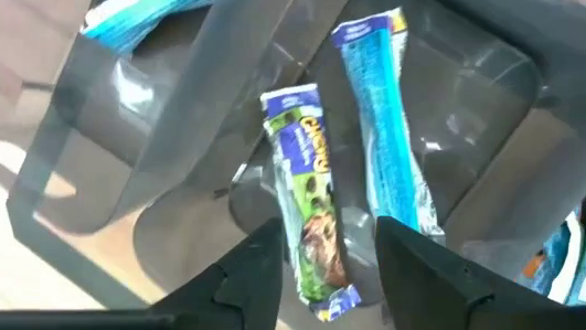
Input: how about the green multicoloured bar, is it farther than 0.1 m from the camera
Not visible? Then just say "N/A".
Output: Yes
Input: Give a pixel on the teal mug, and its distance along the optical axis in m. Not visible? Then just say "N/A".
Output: N/A
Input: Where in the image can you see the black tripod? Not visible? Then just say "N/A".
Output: N/A
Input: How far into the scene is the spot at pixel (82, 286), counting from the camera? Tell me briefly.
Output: The camera is 0.268 m from the spot at pixel (82, 286).
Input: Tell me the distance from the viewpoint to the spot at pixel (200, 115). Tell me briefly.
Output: Around 0.173 m.
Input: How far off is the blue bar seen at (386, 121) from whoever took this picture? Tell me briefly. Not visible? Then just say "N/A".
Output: It's 0.181 m away.
